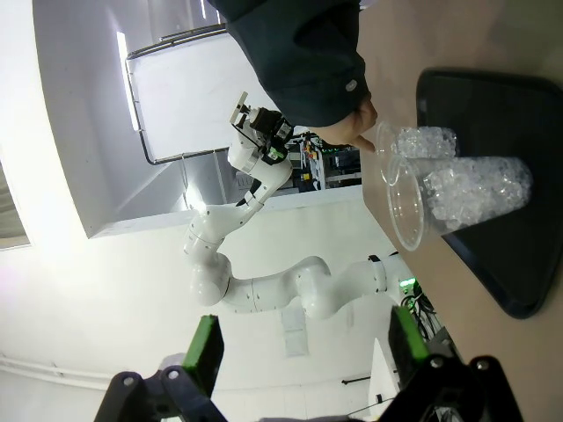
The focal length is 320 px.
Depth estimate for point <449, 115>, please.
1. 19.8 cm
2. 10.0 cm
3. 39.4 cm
3
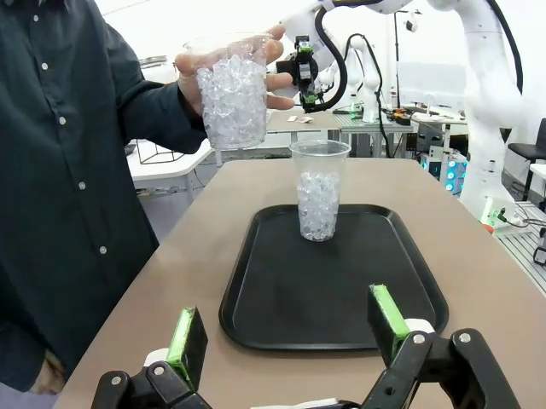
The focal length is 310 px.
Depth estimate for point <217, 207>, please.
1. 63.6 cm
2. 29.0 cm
1
